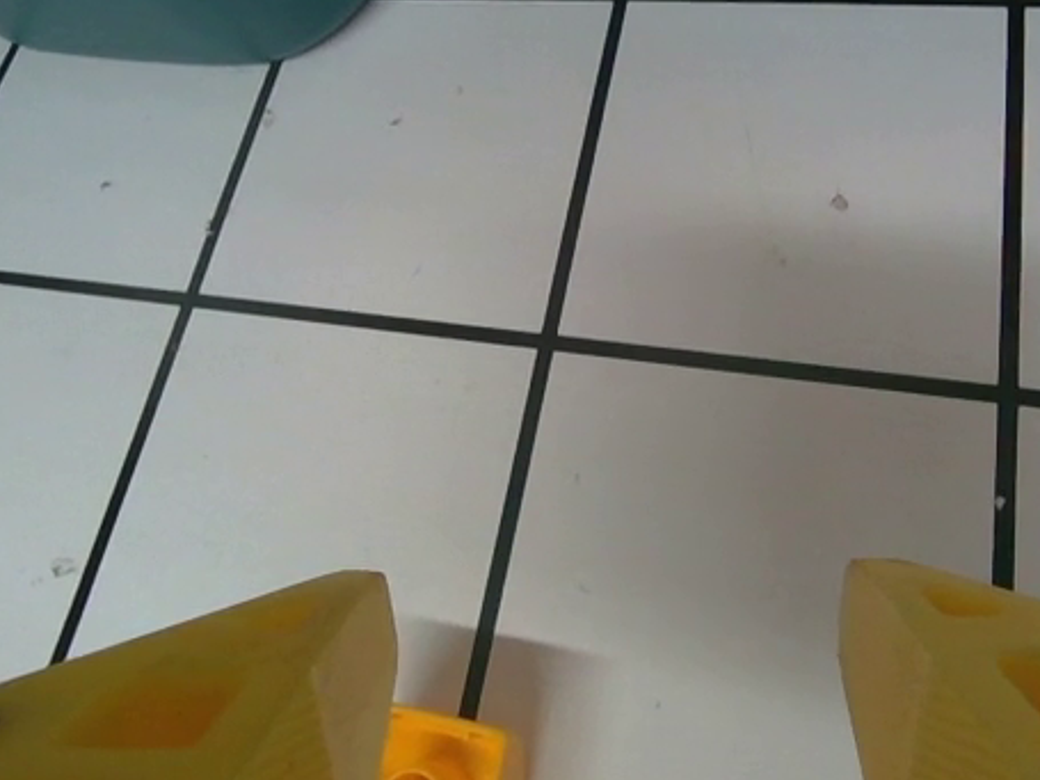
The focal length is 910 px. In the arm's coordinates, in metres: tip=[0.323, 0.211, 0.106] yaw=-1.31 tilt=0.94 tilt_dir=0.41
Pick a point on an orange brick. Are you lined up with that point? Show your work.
Orange brick: at (442, 771)
Spot straight below the gripper: (714, 667)
Offset right in the image ~ -0.047 m
Offset up in the image ~ -0.016 m
Image right, in the arm's axes = (cos(yaw), sin(yaw)) = (cos(-1.31), sin(-1.31)) = (0.258, -0.966)
Image up, in the arm's axes = (-sin(yaw), cos(yaw)) = (0.966, 0.258)
Move = offset right * image right + offset up * image up = -0.047 * (0.258, -0.966) + (-0.016) * (0.966, 0.258) = (-0.028, 0.041) m
Target = tip + move = (0.323, 0.211) + (-0.028, 0.041) = (0.295, 0.252) m
Length of the move = sqrt((-0.028)**2 + 0.041**2) = 0.050 m
Lined up (within 0.02 m)? 0.050 >= 0.02, so no
